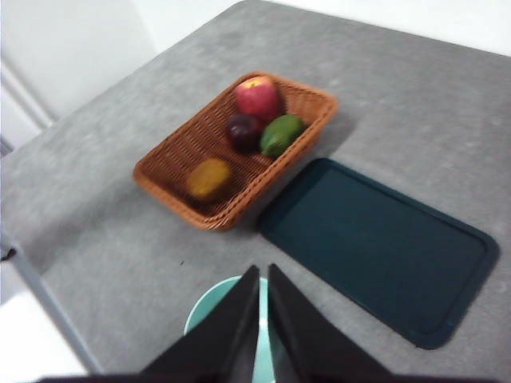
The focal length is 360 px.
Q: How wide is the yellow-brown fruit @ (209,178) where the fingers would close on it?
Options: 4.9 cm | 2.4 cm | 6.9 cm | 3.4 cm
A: 6.9 cm
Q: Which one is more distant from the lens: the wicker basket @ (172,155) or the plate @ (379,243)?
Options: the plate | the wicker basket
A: the wicker basket
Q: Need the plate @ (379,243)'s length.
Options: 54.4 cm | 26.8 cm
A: 26.8 cm
